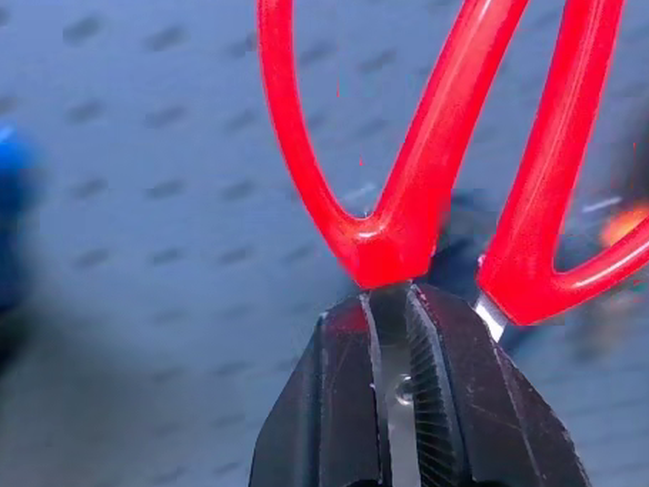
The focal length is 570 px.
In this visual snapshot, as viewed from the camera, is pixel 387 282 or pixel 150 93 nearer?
pixel 387 282

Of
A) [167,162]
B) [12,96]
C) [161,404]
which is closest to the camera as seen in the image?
[12,96]

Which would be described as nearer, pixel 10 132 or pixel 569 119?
pixel 569 119

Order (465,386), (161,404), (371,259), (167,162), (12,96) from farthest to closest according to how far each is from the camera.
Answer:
(161,404)
(167,162)
(12,96)
(371,259)
(465,386)

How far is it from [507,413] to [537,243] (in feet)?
0.12

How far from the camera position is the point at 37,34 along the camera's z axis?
0.17 m

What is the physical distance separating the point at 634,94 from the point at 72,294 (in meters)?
0.25

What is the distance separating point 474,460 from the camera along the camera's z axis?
61 millimetres

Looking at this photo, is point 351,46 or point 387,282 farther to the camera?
point 351,46

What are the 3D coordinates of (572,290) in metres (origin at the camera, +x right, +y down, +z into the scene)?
(0.044, 0.008, 0.099)

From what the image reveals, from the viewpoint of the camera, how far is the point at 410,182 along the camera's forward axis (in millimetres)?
91

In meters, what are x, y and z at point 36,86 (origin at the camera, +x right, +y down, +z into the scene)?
(-0.089, -0.049, 0.177)

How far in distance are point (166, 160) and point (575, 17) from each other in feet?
0.48

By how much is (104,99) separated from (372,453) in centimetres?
16.0

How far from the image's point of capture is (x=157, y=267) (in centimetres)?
20.9

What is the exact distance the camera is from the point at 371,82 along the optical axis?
20.9 centimetres

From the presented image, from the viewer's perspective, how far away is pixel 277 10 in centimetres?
8.9

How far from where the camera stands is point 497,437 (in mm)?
63

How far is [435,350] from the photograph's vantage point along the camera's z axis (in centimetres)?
7.7

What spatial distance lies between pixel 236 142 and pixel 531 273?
0.13m

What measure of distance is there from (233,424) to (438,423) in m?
0.19

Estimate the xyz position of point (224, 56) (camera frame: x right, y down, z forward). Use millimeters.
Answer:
(-33, -63, 192)

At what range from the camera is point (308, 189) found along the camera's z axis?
0.329 feet
